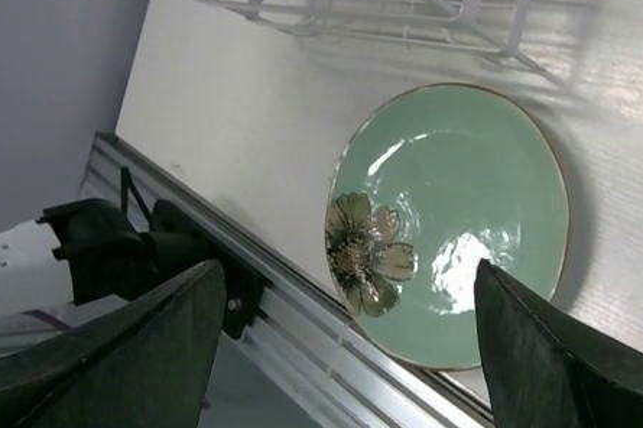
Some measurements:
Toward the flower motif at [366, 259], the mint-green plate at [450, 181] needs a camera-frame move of 6.0 centimetres to the left, 5.9 centimetres down and 4.0 centimetres forward.
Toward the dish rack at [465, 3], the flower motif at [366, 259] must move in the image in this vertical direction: up.
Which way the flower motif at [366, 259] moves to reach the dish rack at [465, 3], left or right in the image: right.
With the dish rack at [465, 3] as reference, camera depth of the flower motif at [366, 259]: farther.
